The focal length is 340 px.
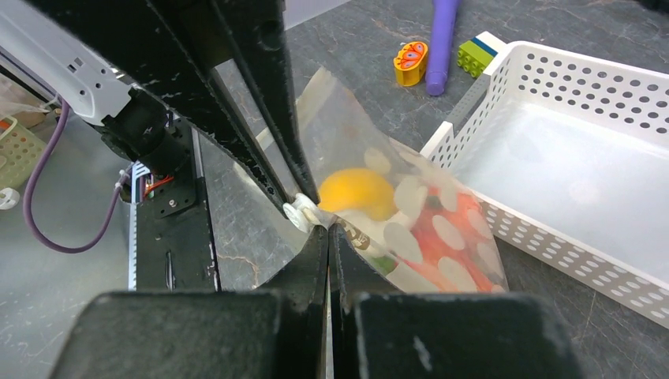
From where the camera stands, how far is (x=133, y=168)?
1.919ft

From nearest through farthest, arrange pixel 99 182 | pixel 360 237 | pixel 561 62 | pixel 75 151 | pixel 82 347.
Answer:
pixel 82 347, pixel 360 237, pixel 561 62, pixel 99 182, pixel 75 151

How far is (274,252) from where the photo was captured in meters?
0.43

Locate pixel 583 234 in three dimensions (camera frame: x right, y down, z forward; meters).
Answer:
(0.259, 0.045, 0.350)

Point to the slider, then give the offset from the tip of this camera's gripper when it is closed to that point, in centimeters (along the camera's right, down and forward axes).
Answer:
(301, 212), offset (-1.1, -0.8, -1.1)

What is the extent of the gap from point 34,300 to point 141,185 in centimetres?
21.6

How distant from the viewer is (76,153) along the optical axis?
25.49 inches

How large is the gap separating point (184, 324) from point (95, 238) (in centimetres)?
54.8

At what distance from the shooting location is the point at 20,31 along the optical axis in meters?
0.33

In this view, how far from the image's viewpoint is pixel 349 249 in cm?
10.9

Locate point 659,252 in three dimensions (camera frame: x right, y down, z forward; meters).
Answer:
(0.313, 0.059, 0.325)

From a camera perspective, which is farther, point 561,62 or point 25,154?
point 25,154

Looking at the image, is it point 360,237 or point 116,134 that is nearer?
point 360,237

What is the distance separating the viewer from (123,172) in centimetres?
57.6

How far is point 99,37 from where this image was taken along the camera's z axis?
0.268 ft

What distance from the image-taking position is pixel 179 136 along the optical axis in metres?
0.58

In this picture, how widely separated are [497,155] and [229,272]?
0.37 m

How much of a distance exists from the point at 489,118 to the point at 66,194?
2.284 ft
